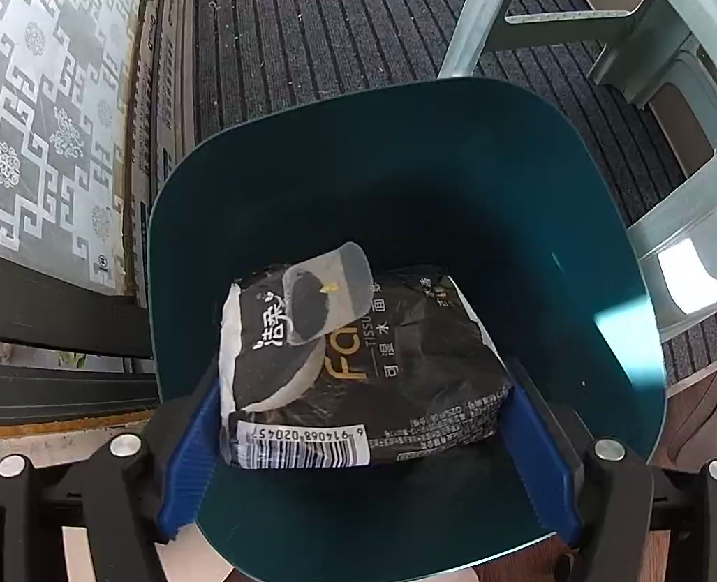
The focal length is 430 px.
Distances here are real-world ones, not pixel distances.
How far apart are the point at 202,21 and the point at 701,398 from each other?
933mm

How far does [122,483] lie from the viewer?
0.065 m

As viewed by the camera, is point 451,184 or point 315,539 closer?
point 315,539

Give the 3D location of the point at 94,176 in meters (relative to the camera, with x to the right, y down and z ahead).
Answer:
(-0.222, -0.090, 0.301)

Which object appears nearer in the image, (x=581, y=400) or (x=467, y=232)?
(x=581, y=400)

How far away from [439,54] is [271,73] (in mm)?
237

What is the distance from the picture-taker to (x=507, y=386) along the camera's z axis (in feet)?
0.347

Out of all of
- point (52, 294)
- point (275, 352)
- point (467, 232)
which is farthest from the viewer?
point (467, 232)

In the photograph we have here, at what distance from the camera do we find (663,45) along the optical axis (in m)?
0.364

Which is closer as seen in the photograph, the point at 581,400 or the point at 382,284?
the point at 382,284

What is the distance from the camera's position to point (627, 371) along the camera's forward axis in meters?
0.188

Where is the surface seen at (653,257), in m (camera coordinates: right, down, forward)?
(0.150, -0.013, 0.181)

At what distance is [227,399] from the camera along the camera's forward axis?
9.4 cm

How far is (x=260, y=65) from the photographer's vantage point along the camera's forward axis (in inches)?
20.97

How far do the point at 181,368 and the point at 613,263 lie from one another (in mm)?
217

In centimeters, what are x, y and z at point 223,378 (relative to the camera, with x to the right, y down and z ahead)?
(-3.3, 2.2, 9.9)

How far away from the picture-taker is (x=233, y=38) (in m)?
0.545

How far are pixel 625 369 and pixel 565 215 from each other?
93mm

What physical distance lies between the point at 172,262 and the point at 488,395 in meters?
0.162

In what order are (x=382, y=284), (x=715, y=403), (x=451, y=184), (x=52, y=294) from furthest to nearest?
1. (x=715, y=403)
2. (x=451, y=184)
3. (x=52, y=294)
4. (x=382, y=284)

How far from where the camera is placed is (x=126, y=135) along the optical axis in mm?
366

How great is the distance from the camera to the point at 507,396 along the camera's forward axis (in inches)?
4.16

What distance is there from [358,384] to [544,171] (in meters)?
0.182
